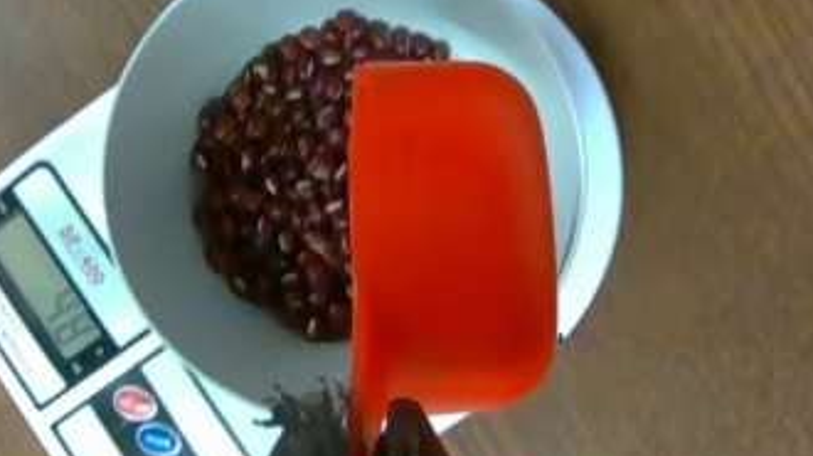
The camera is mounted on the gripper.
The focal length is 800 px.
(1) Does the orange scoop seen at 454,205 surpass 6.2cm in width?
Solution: No
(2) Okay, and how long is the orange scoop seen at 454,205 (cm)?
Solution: 4.9
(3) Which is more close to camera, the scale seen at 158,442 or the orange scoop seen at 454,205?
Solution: orange scoop
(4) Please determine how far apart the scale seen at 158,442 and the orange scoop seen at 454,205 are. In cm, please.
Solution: 20.1
